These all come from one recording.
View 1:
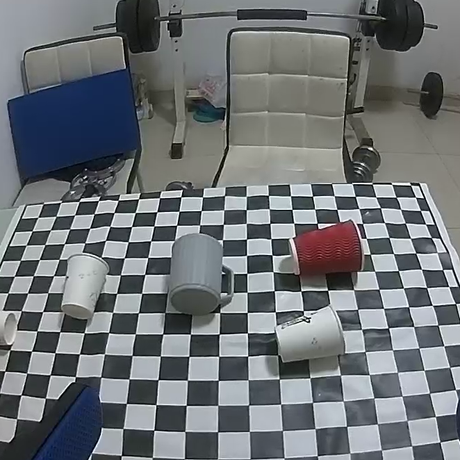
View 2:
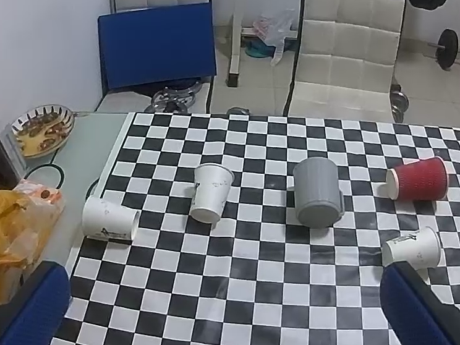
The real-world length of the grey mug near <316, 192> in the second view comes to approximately 0.133 m.
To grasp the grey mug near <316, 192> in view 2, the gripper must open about 0.084 m.
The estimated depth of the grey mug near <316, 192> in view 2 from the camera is 0.623 m.
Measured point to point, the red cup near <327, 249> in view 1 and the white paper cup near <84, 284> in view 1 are 0.390 m apart.
